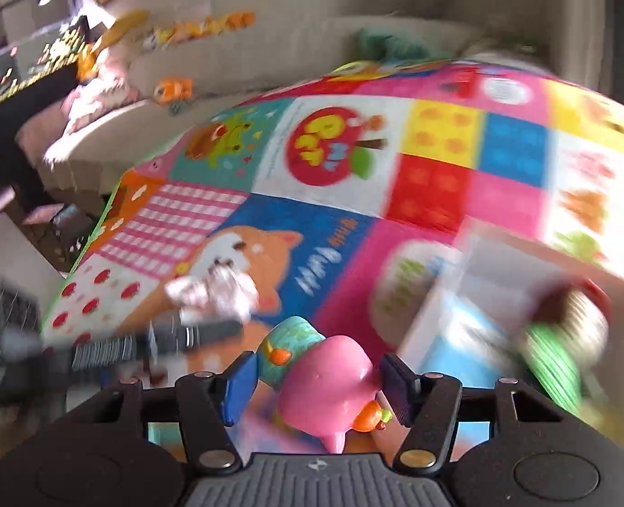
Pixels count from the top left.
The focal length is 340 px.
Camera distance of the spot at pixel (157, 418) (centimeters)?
About 7.8 cm.
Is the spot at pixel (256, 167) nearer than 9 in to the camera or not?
No.
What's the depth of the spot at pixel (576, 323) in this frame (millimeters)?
I'd estimate 185 mm.
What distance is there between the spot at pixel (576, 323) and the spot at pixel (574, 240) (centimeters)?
I get 19.3 cm.
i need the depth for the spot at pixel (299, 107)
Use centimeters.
I'd say 50.7 cm.
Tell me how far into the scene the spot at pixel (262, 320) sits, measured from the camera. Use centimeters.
31.3 cm, roughly.
